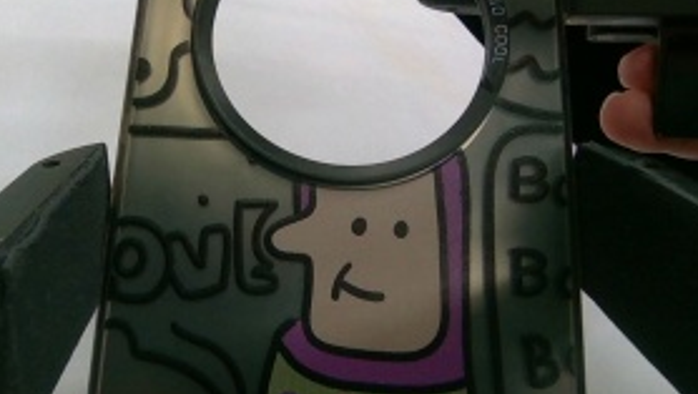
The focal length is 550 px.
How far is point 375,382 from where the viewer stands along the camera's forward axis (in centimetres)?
8.8

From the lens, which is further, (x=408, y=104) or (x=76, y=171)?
(x=408, y=104)

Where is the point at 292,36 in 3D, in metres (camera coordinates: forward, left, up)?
(0.300, 0.032, 0.090)

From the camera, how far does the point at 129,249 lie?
0.286 ft

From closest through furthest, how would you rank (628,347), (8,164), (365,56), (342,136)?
1. (8,164)
2. (342,136)
3. (628,347)
4. (365,56)

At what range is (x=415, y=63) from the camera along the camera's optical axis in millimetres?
369

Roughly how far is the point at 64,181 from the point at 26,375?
0.027m

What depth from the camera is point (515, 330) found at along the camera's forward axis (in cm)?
9.1

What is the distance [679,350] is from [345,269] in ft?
0.163

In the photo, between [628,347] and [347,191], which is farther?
[628,347]

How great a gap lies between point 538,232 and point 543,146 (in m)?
0.015

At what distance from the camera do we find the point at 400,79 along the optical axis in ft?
1.124

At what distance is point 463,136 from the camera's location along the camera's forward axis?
0.097m

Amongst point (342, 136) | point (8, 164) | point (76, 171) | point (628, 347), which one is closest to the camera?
point (76, 171)

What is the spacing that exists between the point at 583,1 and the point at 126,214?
128 millimetres

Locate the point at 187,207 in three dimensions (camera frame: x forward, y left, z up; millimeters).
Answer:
(90, 27, -2)

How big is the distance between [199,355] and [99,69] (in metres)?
0.155

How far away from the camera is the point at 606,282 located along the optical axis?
0.099m

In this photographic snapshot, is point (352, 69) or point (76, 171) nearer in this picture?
point (76, 171)

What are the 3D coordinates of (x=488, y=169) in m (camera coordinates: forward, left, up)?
(0.096, -0.023, 0.005)

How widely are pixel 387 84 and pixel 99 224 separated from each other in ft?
0.856

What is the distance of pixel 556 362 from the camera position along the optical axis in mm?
91

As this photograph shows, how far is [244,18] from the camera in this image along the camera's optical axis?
28.4cm
